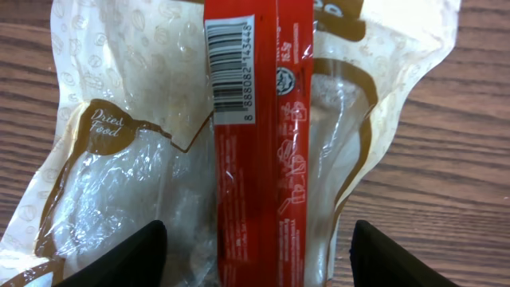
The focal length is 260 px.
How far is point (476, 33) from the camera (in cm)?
11.5
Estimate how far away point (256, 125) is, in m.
0.076
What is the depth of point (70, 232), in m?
0.098
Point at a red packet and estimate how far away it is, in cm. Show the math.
Location: (260, 163)
Edge pixels: (215, 143), (307, 143)
Apparent size = 307 - 215 = 92 px
Physical size: about 2.8 cm
Distance = focal length * physical size / apparent size = 260 * 2.8 / 92 = 7.9 cm
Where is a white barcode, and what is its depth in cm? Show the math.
Location: (229, 32)
Edge pixels: (228, 19), (237, 123)
Apparent size = sqrt((237 - 228)^2 + (123 - 19)^2) = 104 px
Physical size: about 3.2 cm
Distance = focal length * physical size / apparent size = 260 * 3.2 / 104 = 8.0 cm
